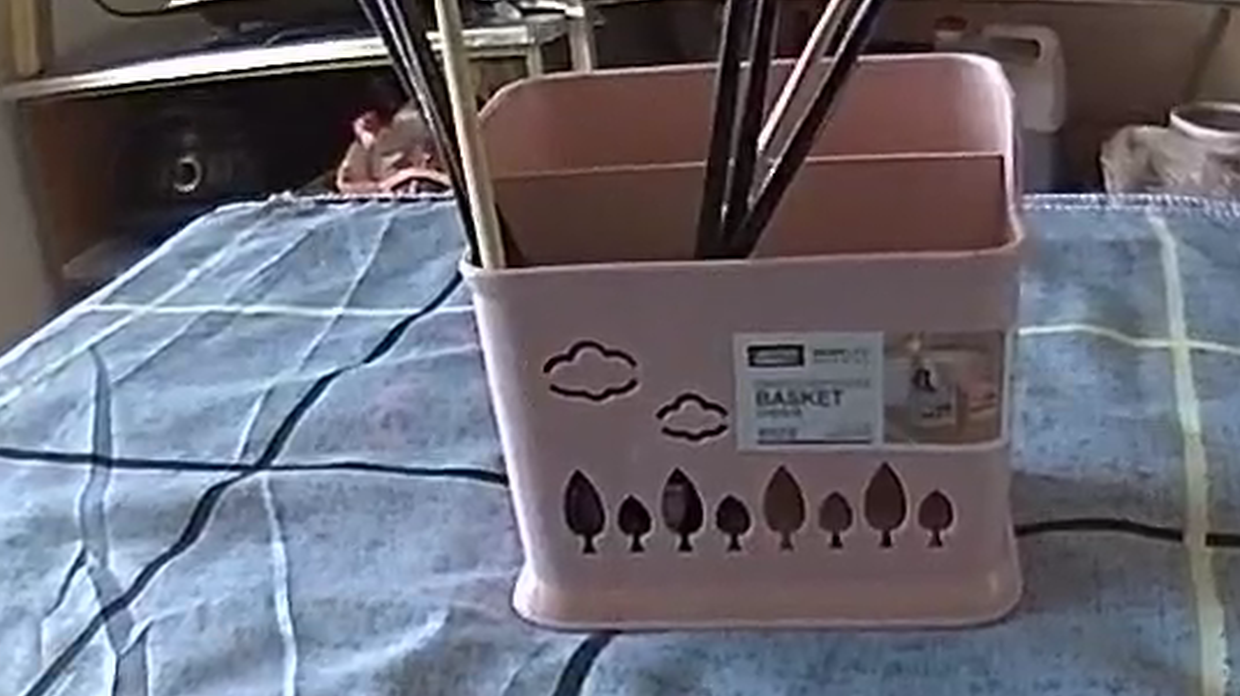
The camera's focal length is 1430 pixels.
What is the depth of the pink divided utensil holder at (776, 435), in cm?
37.5
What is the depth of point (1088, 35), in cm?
158.2
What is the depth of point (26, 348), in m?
0.666
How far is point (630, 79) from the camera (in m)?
0.422
